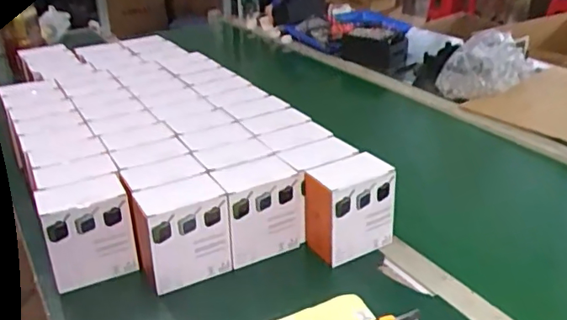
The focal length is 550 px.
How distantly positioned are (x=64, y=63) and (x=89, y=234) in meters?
0.60

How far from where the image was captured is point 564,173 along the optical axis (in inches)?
39.13

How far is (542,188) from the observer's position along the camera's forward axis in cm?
103.5

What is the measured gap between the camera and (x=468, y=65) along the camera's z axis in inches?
50.72

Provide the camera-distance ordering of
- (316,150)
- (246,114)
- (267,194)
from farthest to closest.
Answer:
(246,114)
(316,150)
(267,194)

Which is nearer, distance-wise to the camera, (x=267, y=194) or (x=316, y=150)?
(x=267, y=194)

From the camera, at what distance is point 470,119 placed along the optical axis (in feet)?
3.87

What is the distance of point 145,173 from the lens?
71.2cm

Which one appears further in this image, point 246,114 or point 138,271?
point 246,114

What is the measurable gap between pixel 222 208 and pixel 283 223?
0.09 meters

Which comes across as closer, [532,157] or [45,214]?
[45,214]

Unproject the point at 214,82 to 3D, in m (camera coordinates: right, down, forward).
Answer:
(-0.128, -0.143, 1.012)

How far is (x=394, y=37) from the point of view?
1.46 m

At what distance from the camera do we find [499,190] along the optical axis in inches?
44.90

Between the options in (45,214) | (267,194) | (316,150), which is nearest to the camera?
(45,214)

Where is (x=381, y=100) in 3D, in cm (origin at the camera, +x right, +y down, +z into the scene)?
(25.4, -15.4, 142.3)

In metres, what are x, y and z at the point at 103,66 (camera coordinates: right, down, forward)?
(-0.367, -0.189, 1.117)

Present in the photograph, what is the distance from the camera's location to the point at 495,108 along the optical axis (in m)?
1.17

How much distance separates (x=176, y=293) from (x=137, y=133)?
26.0cm

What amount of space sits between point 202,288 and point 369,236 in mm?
223

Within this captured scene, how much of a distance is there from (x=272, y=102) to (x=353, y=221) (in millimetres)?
305

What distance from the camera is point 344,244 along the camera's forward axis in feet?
2.27

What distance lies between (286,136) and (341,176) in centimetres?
14.4
